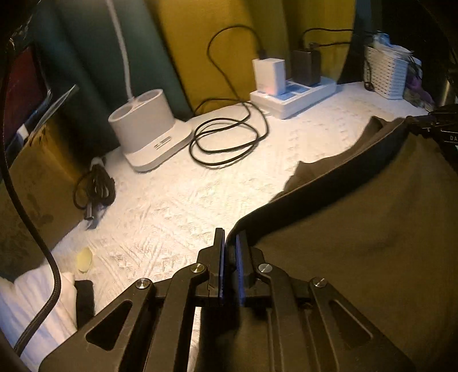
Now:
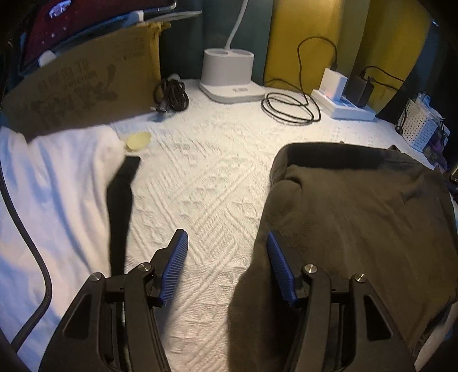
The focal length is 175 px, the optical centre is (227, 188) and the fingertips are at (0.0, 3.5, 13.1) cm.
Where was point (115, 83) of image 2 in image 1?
[43, 206]
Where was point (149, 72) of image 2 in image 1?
[61, 182]
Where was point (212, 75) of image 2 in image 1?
[126, 141]
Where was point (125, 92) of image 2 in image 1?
[56, 209]
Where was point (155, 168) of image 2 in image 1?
[104, 289]
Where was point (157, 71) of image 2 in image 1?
[67, 177]
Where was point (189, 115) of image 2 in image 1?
[117, 207]
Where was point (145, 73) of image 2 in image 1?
[58, 185]
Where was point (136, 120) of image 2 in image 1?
[79, 231]
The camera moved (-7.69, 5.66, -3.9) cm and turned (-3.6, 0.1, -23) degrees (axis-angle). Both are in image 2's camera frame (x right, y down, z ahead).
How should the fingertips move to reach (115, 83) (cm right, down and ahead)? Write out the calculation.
Match in image 1: (43, 206)
Lens distortion: too large to triangulate
Estimated depth: about 15.6 cm
Right of the camera: about -14.0 cm
Down from the camera: about -13.1 cm
Offset = (right, down, depth) - fingertips = (-14.0, -13.1, 15.6) - (0.0, 3.5, 13.1) = (-14.0, -16.6, 2.5) cm
Is that point where the fingertips would close? no
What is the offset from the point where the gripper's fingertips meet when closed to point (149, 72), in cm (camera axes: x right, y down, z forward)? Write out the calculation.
Match in image 1: (61, 182)
Lens distortion: too large to triangulate
Estimated depth: about 16.8 cm
Right of the camera: about -9.8 cm
Down from the camera: about -14.6 cm
Offset = (right, down, depth) - fingertips = (-9.8, -14.6, 16.8) - (0.0, 3.5, 13.1) = (-9.8, -18.1, 3.7) cm
Is that point where the fingertips would close? no
